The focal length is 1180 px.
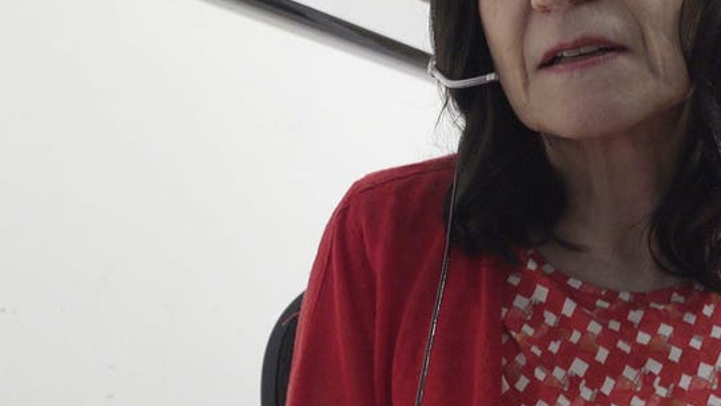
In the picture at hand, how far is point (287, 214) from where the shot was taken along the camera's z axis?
68.9 inches

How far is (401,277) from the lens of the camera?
108cm

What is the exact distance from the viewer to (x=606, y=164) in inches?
44.3

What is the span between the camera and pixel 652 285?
106 cm

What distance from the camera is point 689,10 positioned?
107 cm

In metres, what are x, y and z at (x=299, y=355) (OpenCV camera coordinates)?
(-0.06, 0.14, 1.09)

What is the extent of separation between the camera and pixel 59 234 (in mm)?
1360

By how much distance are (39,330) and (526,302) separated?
1.90 feet

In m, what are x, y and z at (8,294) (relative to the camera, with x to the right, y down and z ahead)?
(-0.39, 0.10, 1.29)

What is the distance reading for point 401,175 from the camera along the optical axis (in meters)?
1.18

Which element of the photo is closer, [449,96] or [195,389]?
[449,96]

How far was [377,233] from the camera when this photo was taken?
1.10 metres

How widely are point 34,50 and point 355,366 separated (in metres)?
0.58

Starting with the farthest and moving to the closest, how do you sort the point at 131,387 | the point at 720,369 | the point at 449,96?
the point at 131,387, the point at 449,96, the point at 720,369

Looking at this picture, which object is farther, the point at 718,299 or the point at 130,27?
the point at 130,27

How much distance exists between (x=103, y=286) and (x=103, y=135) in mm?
185

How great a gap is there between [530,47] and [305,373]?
1.16 ft

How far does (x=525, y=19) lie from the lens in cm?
106

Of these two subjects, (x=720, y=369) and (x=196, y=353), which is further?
(x=196, y=353)

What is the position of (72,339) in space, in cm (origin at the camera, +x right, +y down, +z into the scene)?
(-34, 16, 136)

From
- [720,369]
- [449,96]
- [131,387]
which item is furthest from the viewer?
[131,387]

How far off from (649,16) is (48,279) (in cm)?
72

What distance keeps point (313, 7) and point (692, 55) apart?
2.71 feet
